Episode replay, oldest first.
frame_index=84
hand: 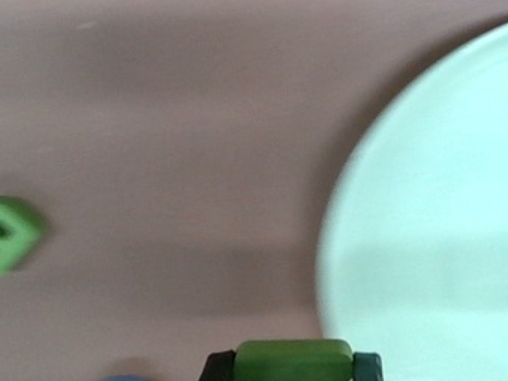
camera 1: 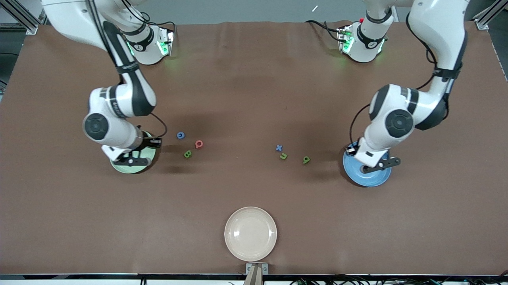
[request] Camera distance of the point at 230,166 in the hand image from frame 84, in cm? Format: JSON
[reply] {"value_cm": 22.9}
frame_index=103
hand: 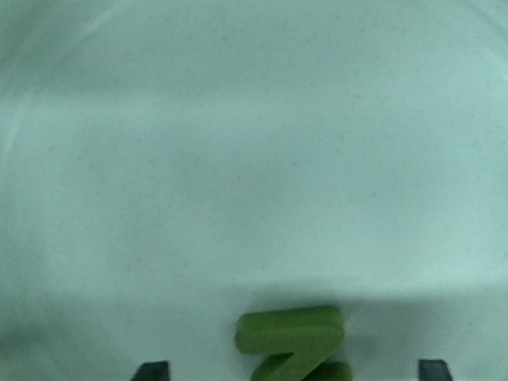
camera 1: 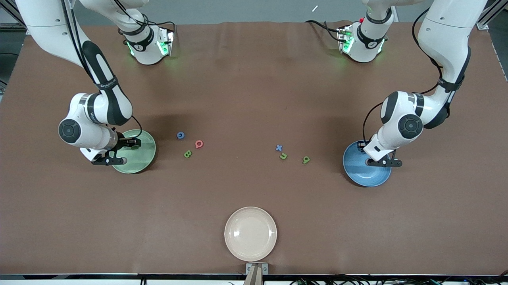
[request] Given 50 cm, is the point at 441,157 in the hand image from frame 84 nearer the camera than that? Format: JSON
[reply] {"value": true}
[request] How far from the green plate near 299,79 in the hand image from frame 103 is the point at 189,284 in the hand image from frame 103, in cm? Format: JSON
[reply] {"value_cm": 6.7}
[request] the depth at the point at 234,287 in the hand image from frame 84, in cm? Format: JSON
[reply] {"value_cm": 24.7}
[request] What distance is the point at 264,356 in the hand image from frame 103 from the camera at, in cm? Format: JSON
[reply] {"value_cm": 17.6}
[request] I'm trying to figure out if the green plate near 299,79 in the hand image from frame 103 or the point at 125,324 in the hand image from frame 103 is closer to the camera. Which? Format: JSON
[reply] {"value": "green plate near 299,79 in the hand image from frame 103"}
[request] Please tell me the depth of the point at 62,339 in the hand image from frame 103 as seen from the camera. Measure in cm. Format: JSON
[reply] {"value_cm": 17.9}
